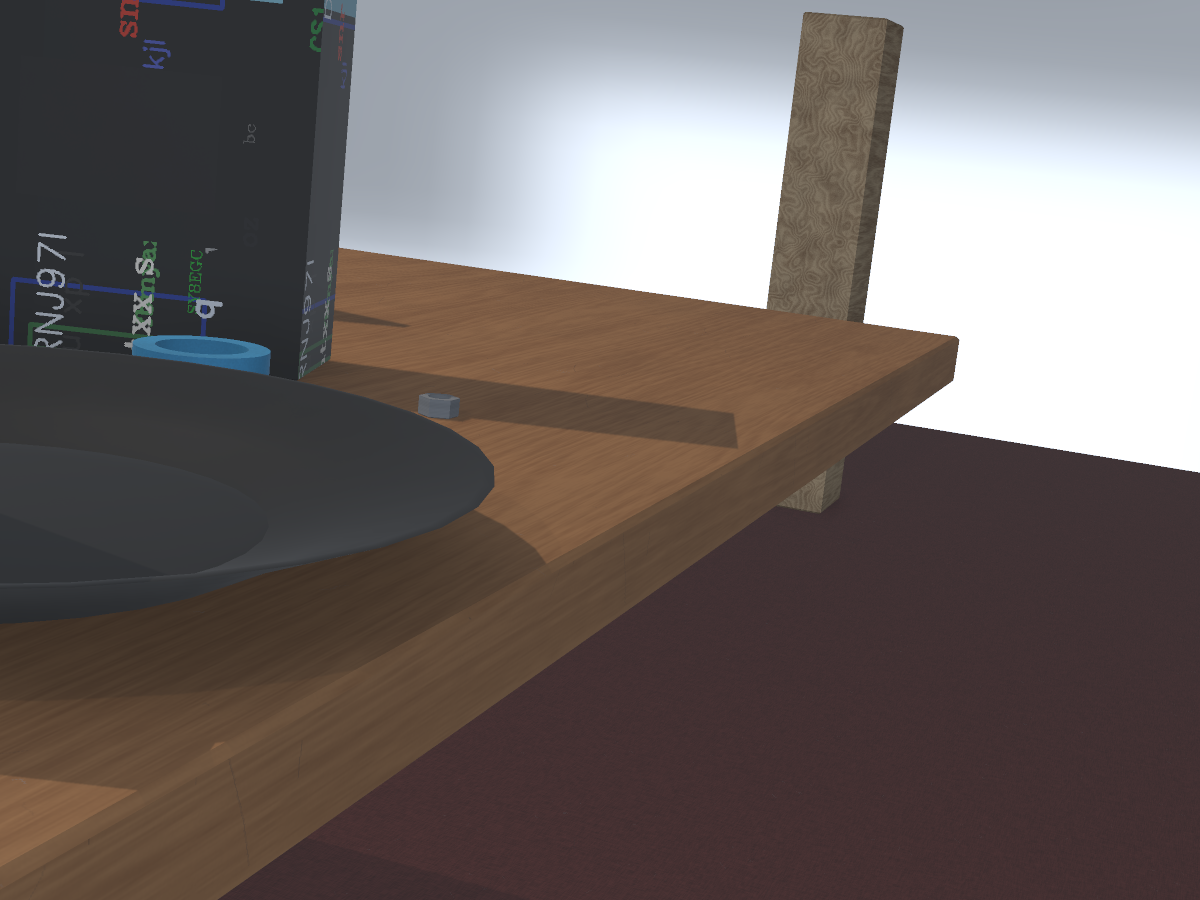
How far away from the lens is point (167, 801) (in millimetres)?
270

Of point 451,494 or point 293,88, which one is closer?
point 451,494

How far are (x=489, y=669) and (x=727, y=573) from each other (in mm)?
2672

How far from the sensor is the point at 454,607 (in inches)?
14.89

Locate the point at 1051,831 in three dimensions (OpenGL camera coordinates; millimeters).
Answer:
(551, -466, -2031)

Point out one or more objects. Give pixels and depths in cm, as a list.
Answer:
- nut [438, 405]: 59.7 cm

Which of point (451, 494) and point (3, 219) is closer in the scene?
point (451, 494)

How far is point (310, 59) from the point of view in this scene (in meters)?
0.62

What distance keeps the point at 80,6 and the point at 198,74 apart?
50 mm

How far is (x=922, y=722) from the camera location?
7.768 ft

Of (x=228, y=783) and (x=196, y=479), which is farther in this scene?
(x=196, y=479)

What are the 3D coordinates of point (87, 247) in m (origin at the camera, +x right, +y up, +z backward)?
(-0.196, 0.077, -0.635)

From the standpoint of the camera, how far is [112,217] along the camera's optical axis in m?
0.63

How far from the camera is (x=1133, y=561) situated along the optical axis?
3.48 m

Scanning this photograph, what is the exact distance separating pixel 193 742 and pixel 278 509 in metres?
0.15

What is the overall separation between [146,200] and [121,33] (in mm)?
62

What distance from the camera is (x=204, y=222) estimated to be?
631 millimetres

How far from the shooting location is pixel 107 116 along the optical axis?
0.62 metres
